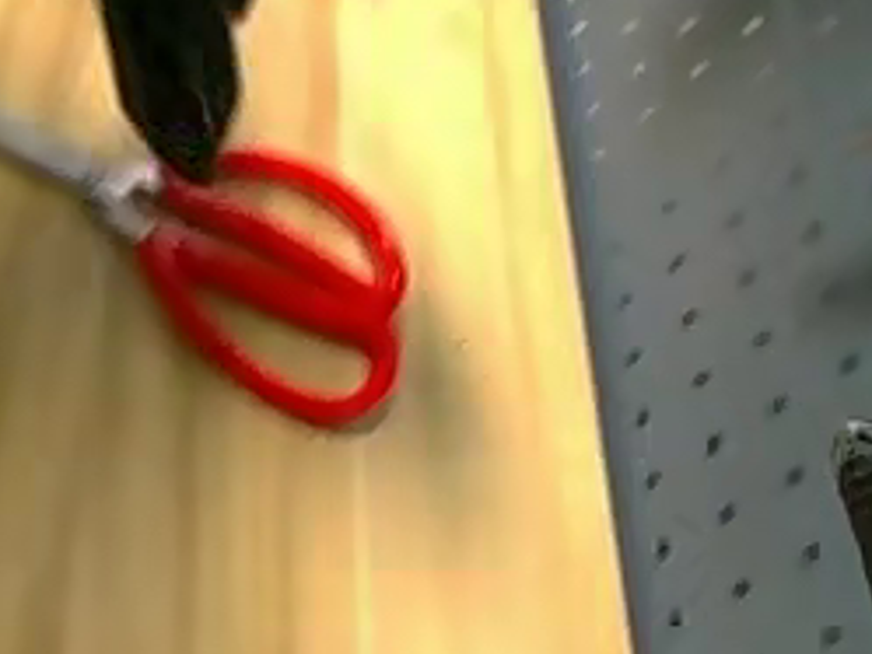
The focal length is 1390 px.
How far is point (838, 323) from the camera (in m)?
0.384
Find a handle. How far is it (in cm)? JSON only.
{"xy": [215, 246], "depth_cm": 39.3}
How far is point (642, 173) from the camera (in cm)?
47.9
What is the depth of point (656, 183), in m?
0.472
